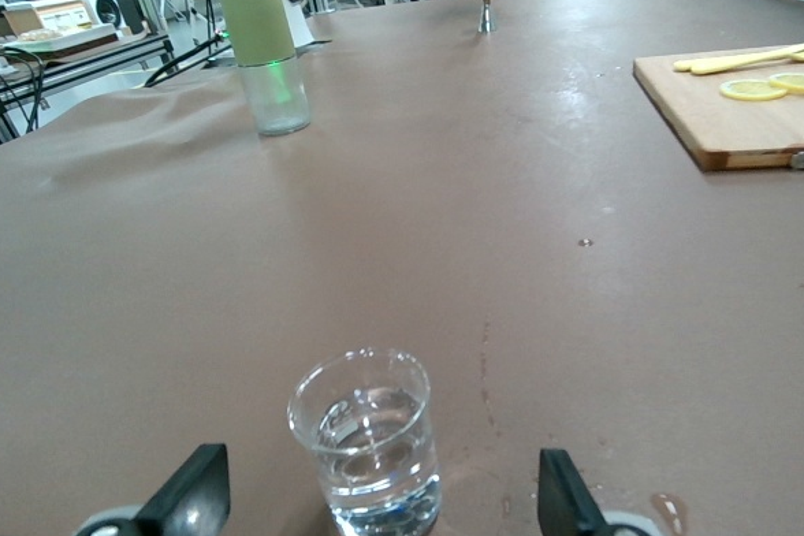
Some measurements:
1. What left-right and up-down translation of the end effector aligns it with the wooden cutting board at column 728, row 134, leaving depth alone?
right: 264 mm and up: 136 mm
2. I'm teleoperating. How do I nudge the gripper in its own frame to get to the cup at column 360, row 408?
left: 13 mm, up: 1 mm and forward: 40 mm
3. How far is the wooden cutting board beyond where the jaws currently end, along the gripper axis?
283 mm
